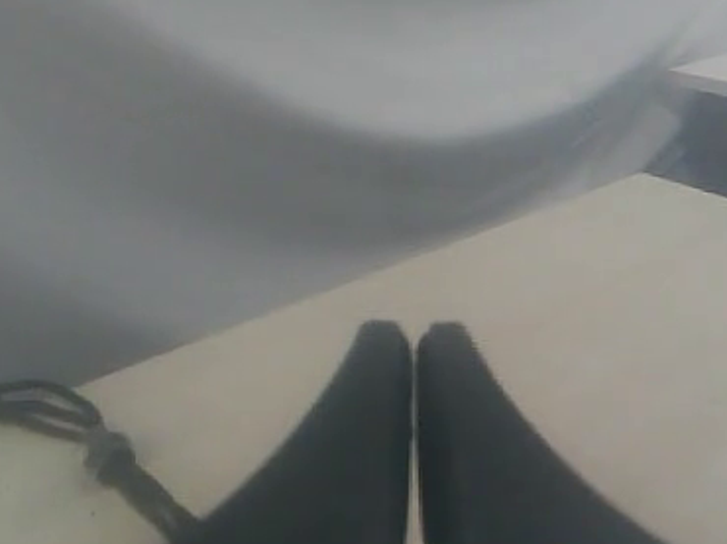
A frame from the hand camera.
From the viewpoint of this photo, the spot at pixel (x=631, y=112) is 47.1 in away.
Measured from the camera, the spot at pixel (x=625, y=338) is 29.1 in away.
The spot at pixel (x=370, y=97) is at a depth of 37.7 in.
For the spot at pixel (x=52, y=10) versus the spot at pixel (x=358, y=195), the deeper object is the spot at pixel (x=358, y=195).
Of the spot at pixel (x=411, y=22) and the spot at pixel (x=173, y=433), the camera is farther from the spot at pixel (x=411, y=22).
